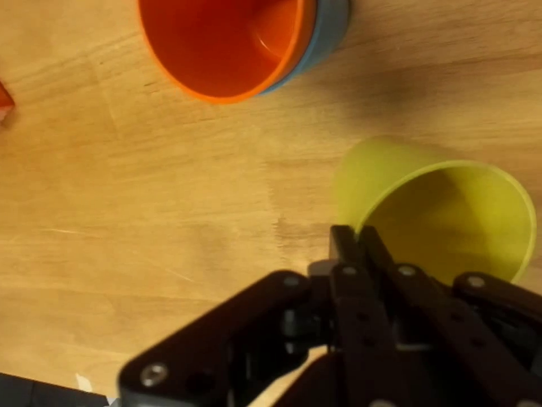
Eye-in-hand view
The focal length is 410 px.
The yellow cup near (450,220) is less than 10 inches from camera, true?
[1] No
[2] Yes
2
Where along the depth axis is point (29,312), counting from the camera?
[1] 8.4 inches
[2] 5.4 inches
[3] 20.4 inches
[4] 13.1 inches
3
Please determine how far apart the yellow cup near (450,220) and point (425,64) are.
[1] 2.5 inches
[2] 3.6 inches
2
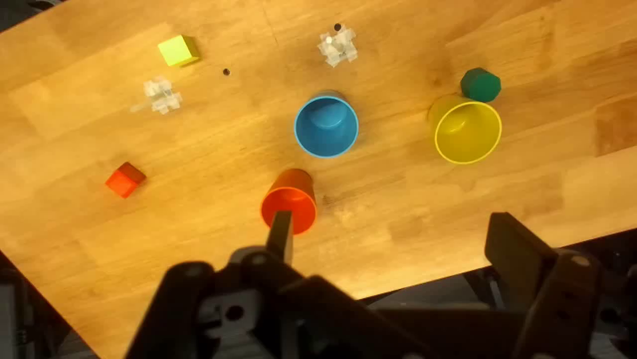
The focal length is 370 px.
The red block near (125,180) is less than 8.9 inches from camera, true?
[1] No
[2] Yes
1
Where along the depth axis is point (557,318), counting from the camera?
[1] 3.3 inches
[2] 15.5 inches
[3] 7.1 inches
1
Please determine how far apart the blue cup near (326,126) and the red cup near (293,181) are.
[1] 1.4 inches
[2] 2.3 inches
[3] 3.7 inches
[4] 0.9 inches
3
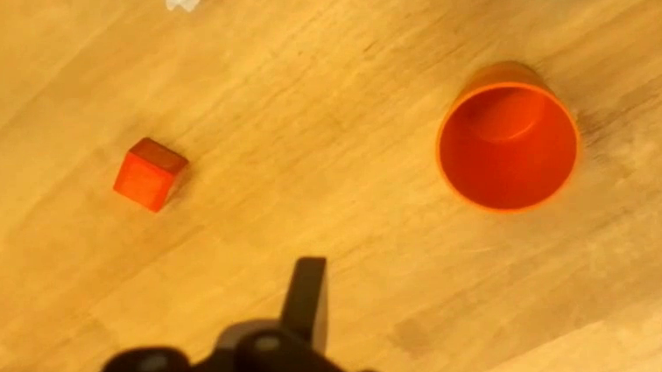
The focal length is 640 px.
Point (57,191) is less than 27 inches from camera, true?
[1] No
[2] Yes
2
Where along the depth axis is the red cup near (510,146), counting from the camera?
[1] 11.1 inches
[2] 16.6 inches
2
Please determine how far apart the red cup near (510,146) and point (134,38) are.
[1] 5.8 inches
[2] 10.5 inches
2
